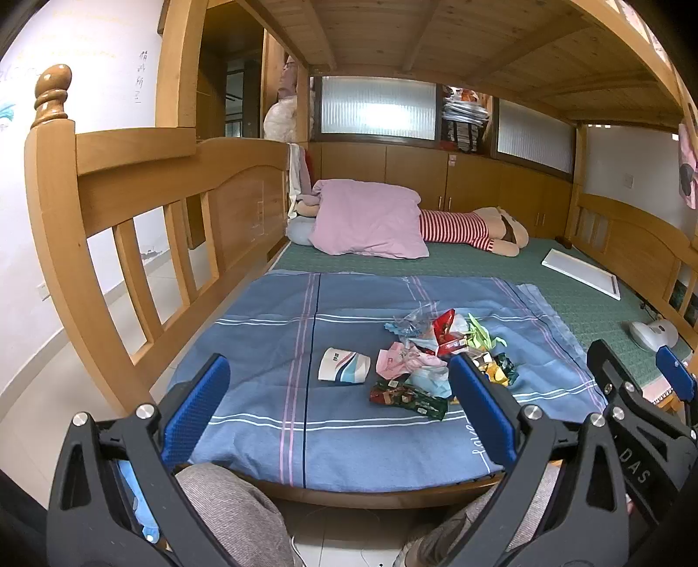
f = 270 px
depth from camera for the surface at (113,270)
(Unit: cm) Approximately 137.9 cm.
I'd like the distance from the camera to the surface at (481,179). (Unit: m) 1.429 m, roughly.
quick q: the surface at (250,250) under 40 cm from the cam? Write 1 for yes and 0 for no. 0
